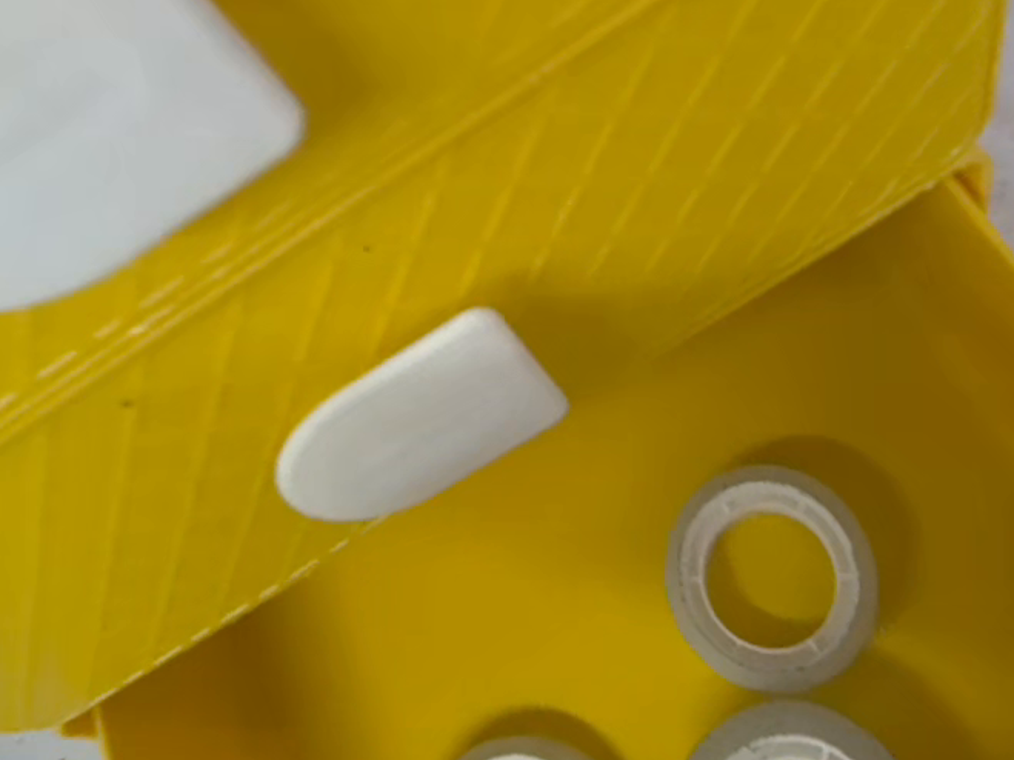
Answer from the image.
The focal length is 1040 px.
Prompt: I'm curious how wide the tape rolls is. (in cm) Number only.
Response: 4.1

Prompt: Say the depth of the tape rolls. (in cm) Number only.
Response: 20.7

